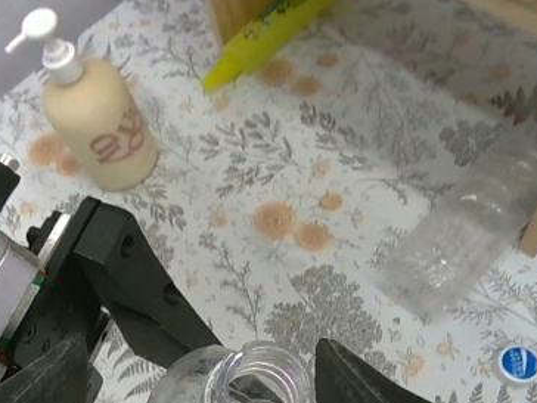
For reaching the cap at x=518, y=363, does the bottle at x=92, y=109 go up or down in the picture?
Down

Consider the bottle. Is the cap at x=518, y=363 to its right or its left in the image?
Right

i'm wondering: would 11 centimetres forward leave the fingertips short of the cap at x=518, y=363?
Yes

